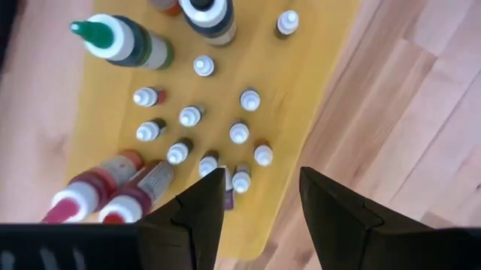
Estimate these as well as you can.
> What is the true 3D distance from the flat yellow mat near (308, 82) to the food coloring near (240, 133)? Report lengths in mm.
approximately 91 mm
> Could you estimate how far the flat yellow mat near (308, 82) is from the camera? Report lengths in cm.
approximately 24.7 cm
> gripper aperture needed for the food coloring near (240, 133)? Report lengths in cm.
approximately 1.8 cm
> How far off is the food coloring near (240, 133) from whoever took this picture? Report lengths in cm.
approximately 21.8 cm
